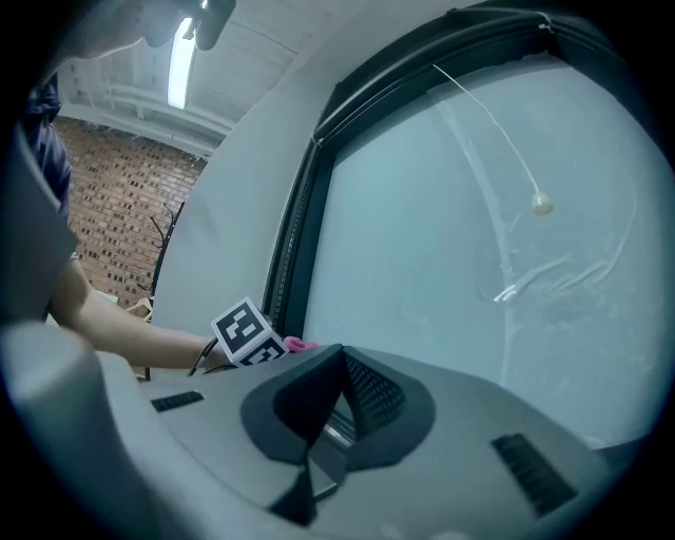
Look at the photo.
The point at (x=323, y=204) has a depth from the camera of 461 millimetres.
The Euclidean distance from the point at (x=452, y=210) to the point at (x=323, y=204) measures 356 millimetres.
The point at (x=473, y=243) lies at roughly 172 millimetres from the camera.
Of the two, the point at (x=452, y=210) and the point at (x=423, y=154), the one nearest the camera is the point at (x=452, y=210).
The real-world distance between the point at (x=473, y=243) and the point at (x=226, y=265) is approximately 508 millimetres.
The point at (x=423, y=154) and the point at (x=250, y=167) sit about 475 millimetres from each other.
